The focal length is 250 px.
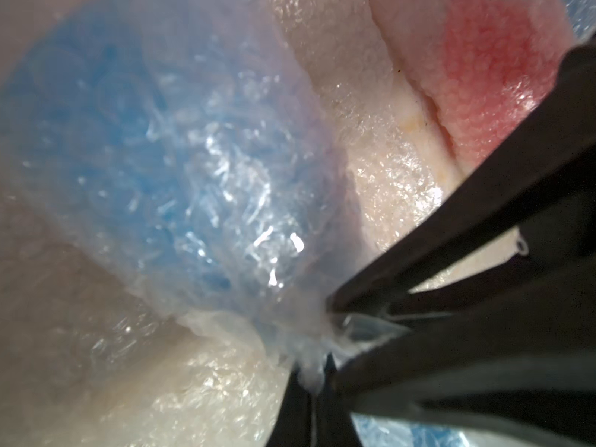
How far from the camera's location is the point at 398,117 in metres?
0.189

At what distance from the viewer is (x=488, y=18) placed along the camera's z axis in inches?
5.70

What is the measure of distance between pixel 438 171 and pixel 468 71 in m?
0.073

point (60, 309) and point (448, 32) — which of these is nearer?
point (60, 309)

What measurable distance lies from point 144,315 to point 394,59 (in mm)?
223

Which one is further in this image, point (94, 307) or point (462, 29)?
point (462, 29)

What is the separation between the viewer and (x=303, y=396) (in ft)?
0.234

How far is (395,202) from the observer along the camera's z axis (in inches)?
7.39

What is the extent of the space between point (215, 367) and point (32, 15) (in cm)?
14.6

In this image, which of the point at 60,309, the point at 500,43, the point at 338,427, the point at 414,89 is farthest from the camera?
the point at 414,89

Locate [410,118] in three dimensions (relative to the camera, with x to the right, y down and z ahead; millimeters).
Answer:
(90, -79, 195)

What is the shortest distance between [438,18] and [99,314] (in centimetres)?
24.4

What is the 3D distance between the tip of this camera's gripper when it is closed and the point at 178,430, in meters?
0.084

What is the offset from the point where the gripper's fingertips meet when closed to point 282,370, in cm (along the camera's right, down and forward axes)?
(-1.4, 3.2, 5.6)

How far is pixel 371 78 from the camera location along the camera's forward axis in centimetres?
17.6

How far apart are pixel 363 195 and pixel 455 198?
4.52 inches

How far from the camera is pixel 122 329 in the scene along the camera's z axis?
11.5 centimetres

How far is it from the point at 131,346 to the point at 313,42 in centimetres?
18.0

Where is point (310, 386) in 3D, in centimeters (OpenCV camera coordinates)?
(0.4, 4.5, 7.5)

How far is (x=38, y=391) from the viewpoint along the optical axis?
4.14 inches

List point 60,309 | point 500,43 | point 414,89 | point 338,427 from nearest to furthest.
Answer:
point 338,427 < point 60,309 < point 500,43 < point 414,89

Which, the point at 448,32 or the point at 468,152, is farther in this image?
the point at 468,152

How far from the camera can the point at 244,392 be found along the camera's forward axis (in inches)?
5.56

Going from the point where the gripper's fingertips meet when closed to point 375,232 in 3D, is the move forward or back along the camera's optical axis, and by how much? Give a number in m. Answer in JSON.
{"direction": "forward", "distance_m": 0.084}

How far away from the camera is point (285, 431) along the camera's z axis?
6.0 centimetres

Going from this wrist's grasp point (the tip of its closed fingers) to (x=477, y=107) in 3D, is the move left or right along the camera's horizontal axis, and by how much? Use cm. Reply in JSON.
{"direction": "right", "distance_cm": 12.3}

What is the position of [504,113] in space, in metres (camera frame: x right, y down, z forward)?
(0.142, -0.070, 0.163)
